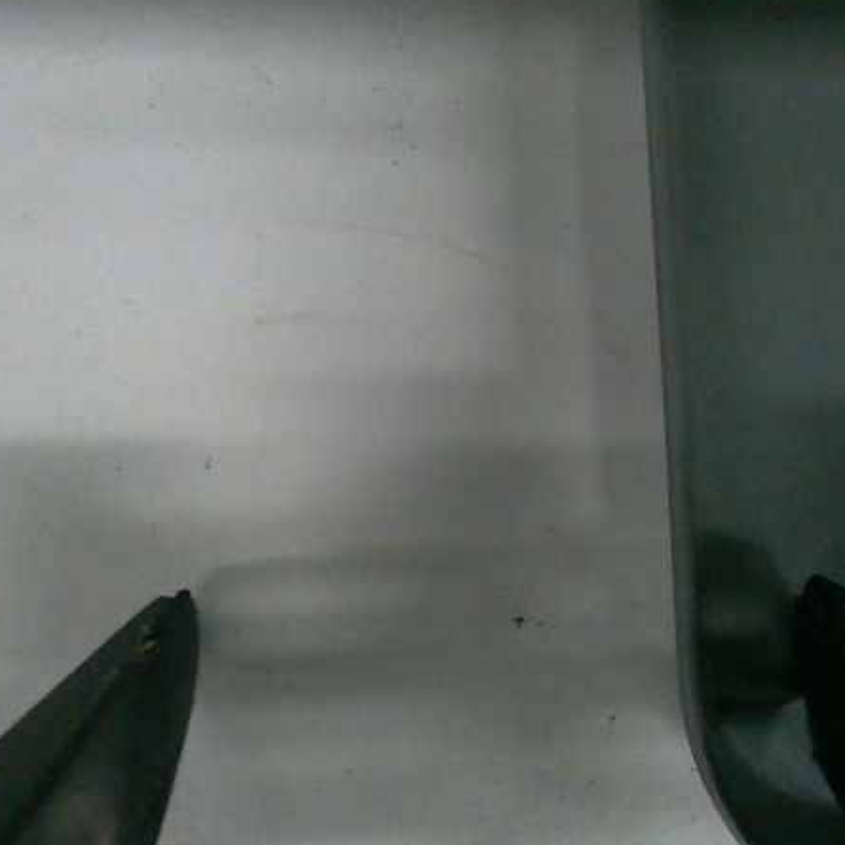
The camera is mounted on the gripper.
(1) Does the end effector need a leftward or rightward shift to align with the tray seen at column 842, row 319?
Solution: right
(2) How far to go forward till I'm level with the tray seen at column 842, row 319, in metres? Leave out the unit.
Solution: 0.030
